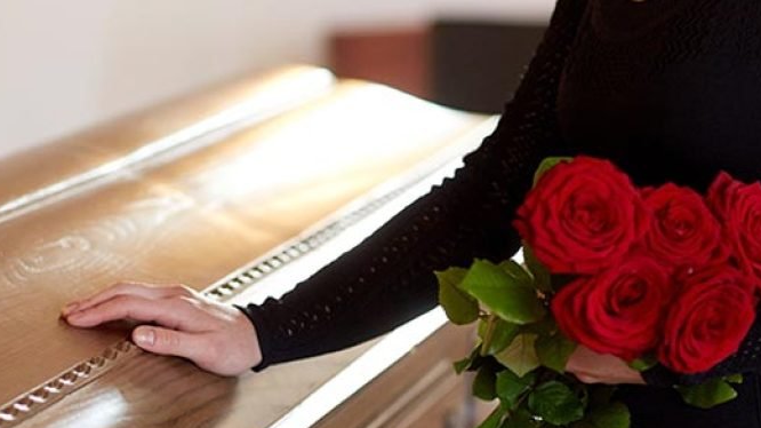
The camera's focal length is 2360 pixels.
(1) I want to know how far the bouquet of red roses is from the camera. Answer in m.
Solution: Roughly 1.85 m.
(2) Can you estimate how far the bouquet of red roses located at (x=605, y=307) is from the red rose located at (x=581, y=215), in m?
Solution: 0.07 m
(3) Does the width of the red rose located at (x=581, y=215) exceed 0.05 m? Reply YES or NO.
Solution: YES.
